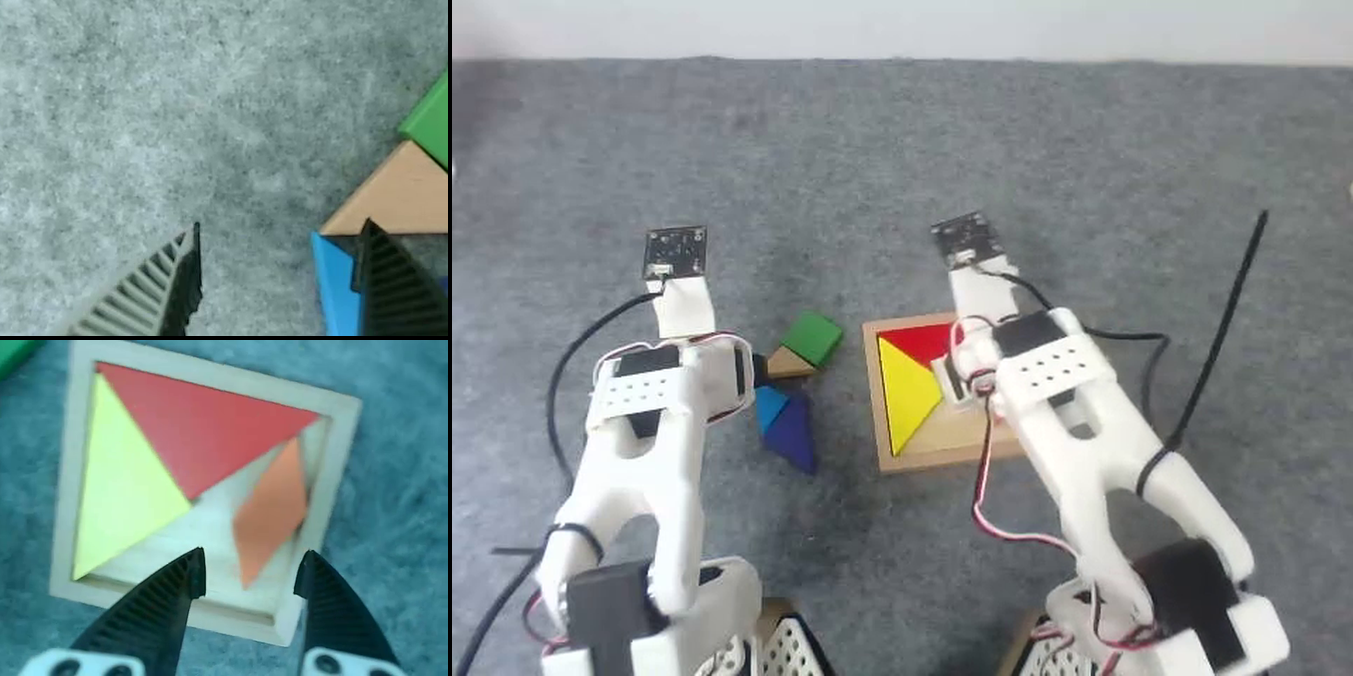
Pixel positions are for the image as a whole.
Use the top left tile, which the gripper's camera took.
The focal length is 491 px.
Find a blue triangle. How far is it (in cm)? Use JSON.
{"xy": [337, 312], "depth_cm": 13.2}
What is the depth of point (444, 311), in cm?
9.1
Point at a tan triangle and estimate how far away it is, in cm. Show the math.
Position in the image: (415, 197)
Opposite edges: (408, 140), (411, 233)
Size in pixels = √((411 − 408)² + (233 − 140)²) = 93 px
Physical size ≈ 2.4 cm
Distance from the camera = focal length × physical size / size in pixels = 491 × 2.4 / 93 = 12.7 cm
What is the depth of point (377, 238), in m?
0.117
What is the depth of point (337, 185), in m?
0.138
